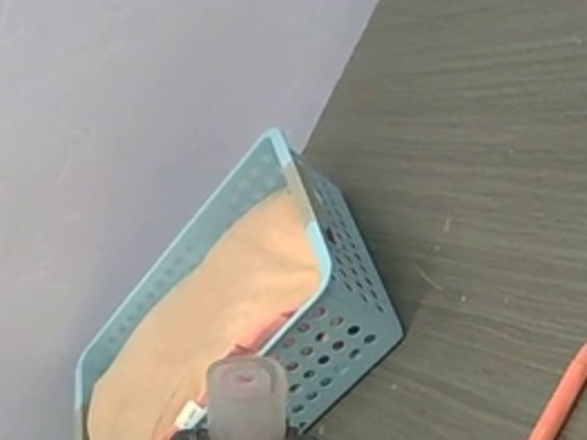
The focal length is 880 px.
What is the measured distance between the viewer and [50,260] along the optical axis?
2.584ft

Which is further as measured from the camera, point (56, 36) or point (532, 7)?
point (56, 36)

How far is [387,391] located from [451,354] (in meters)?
0.055

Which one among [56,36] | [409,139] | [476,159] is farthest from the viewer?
[56,36]

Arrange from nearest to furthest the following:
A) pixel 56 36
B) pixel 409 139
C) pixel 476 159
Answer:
pixel 476 159 < pixel 409 139 < pixel 56 36

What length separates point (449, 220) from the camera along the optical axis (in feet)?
2.009

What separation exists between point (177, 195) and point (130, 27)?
0.155m

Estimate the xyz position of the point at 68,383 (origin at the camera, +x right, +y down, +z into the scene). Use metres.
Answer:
(-0.213, 0.153, 0.807)

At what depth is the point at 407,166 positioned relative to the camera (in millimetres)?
683

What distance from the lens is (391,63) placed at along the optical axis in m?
0.779

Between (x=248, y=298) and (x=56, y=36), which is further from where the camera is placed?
(x=56, y=36)

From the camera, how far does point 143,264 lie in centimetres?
83.1

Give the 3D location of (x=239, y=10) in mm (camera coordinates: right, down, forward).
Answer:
(-51, -193, 849)

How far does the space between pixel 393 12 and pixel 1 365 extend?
47.5 centimetres

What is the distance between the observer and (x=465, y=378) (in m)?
0.525

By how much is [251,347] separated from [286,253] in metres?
0.086

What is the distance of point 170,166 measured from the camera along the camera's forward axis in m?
0.833

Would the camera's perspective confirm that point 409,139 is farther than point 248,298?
Yes

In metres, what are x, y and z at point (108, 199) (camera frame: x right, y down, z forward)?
(-0.170, -0.017, 0.808)

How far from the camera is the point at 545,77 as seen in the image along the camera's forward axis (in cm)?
61.0

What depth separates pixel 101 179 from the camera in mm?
802

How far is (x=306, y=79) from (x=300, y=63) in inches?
0.66

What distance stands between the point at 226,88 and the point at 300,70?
8.1 centimetres
